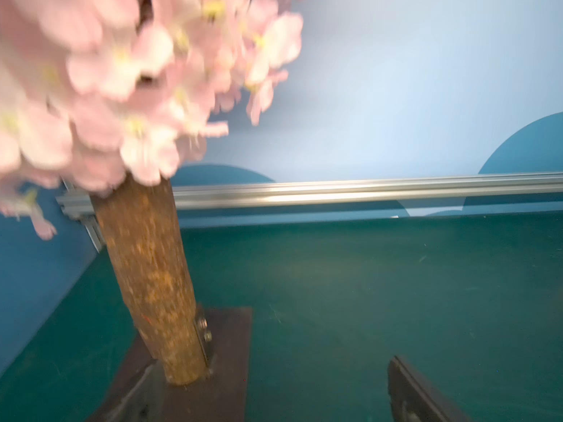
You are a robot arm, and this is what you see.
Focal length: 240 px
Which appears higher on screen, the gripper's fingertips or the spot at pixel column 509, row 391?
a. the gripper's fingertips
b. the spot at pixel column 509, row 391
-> a
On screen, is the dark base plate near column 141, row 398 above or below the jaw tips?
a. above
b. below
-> b
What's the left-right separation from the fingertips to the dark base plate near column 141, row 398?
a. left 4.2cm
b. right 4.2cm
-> a
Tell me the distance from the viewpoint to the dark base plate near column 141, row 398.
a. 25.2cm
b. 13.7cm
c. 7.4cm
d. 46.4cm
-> c
